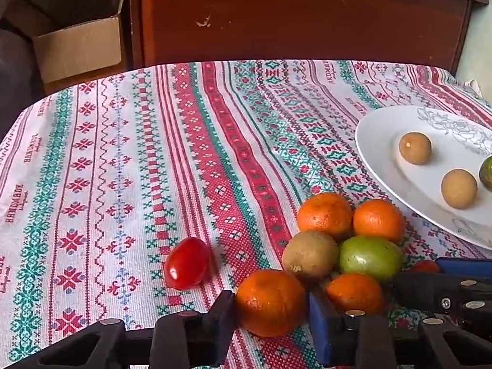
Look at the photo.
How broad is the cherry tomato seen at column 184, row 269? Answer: 2.1 centimetres or so.
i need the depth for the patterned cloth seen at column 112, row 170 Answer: It's 24.7 centimetres away.
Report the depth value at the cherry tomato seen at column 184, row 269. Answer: It's 17.1 centimetres away.
